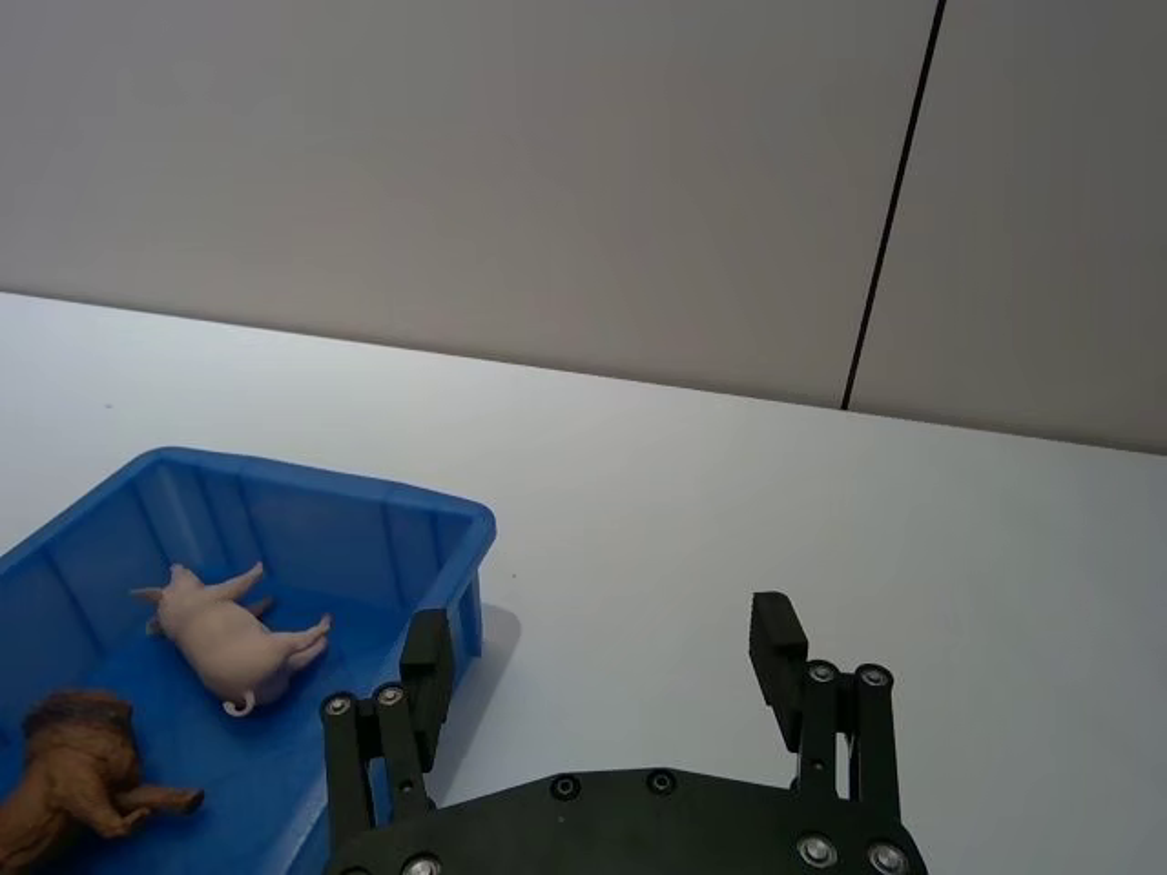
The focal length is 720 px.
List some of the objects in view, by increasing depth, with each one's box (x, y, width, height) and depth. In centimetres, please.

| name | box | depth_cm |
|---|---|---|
| brown toy lion | [0, 691, 202, 184] | 24.9 |
| pink toy pig | [131, 563, 201, 153] | 28.9 |
| blue plastic bin | [0, 448, 494, 427] | 32.9 |

